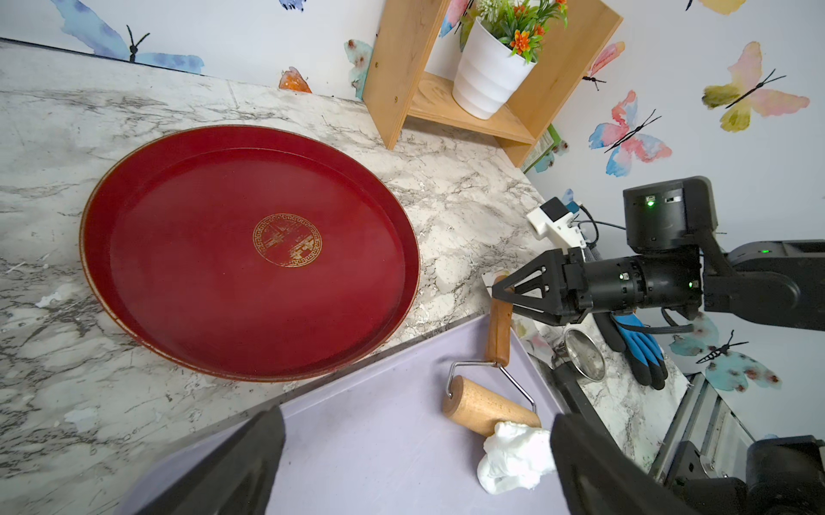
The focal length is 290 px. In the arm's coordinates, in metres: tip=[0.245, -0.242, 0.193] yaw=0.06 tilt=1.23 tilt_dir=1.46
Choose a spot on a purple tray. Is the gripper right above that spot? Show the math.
Purple tray: pixel (376, 455)
Spot straight below the gripper: (313, 485)
Offset right in the image: about 0.047 m
Offset up in the image: about 0.022 m
Image right, in the arm's axes = (cos(yaw), sin(yaw)) = (cos(0.06), sin(0.06)) = (0.998, 0.060)
Image up, in the arm's axes = (-sin(yaw), cos(yaw)) = (-0.060, 0.998)
Move = offset right * image right + offset up * image up = 0.047 * (0.998, 0.060) + 0.022 * (-0.060, 0.998) = (0.046, 0.025) m
Target = tip + move = (0.245, -0.242) + (0.046, 0.025) = (0.291, -0.217) m
Length of the move = sqrt(0.046^2 + 0.025^2) = 0.052 m
Lined up (within 0.02 m)? 0.052 >= 0.02, so no
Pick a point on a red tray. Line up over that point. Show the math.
Red tray: pixel (250, 247)
Spot straight below the gripper: (313, 485)
Offset right in the image: about -0.106 m
Offset up in the image: about 0.182 m
Image right, in the arm's axes = (cos(yaw), sin(yaw)) = (cos(0.06), sin(0.06)) = (0.998, 0.060)
Image up, in the arm's axes = (-sin(yaw), cos(yaw)) = (-0.060, 0.998)
Move = offset right * image right + offset up * image up = -0.106 * (0.998, 0.060) + 0.182 * (-0.060, 0.998) = (-0.117, 0.175) m
Target = tip + move = (0.245, -0.242) + (-0.117, 0.175) = (0.128, -0.067) m
Length of the move = sqrt((-0.117)^2 + 0.175^2) = 0.211 m
Lined up to begin with (within 0.02 m)? 0.211 >= 0.02, so no
